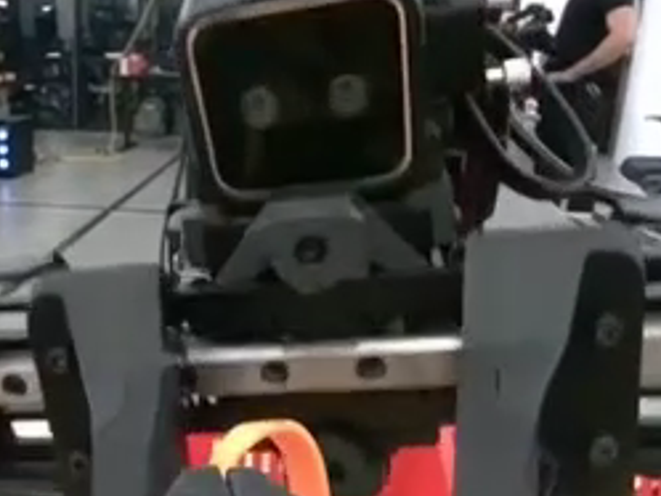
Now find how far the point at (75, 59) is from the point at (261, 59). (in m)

~6.25 m

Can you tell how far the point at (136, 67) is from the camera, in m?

~6.24 m

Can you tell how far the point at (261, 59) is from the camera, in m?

~0.18 m

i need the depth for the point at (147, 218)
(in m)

~5.03 m

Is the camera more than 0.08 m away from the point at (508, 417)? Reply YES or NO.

YES

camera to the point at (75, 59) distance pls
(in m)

~6.03 m

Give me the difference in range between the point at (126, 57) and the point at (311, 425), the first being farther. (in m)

~5.97 m

